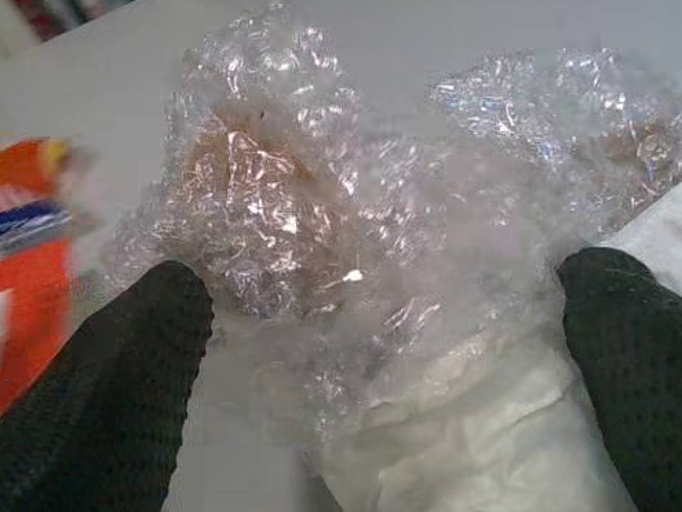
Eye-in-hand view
What is the distance between the camera and point 673,319?
around 7.1 centimetres
Camera-to-point 458,195 range?
around 10.2 centimetres
Say the depth of point 243,305.
around 10.3 centimetres
How distant is point 361,340 from point 458,195?
around 3.2 centimetres
Camera distance of point 568,308?
around 9.4 centimetres
What is the depth value of point 577,221?
around 10.4 centimetres
Please report the distance between the lens and point 335,149.
around 10.2 centimetres
